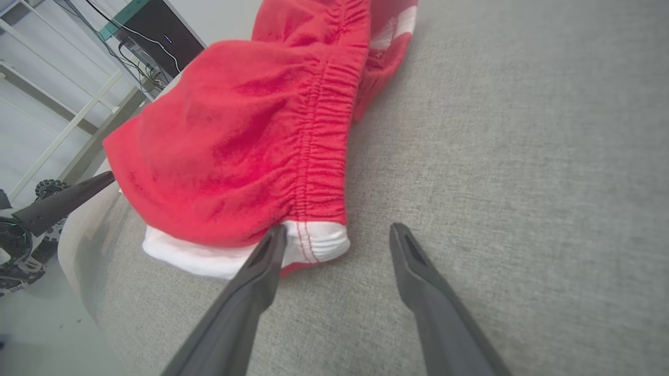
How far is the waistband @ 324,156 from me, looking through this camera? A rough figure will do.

Somewhere near 10 cm.

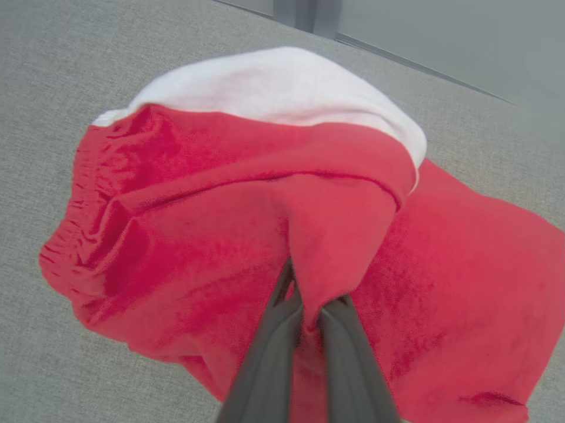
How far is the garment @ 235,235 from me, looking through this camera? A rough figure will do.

Somewhere near 15 cm.

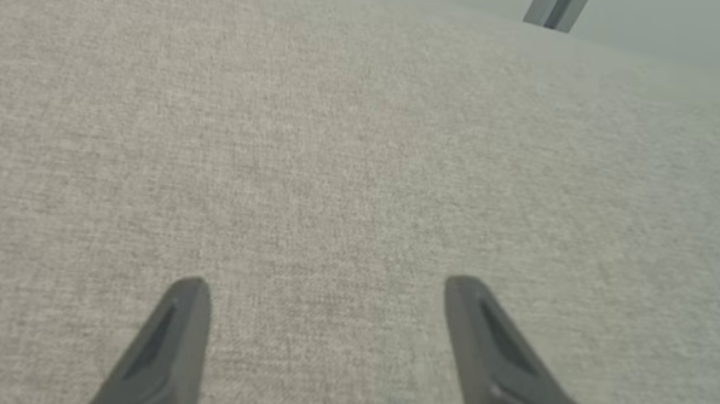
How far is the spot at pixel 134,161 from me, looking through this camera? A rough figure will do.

Somewhere near 16 cm.

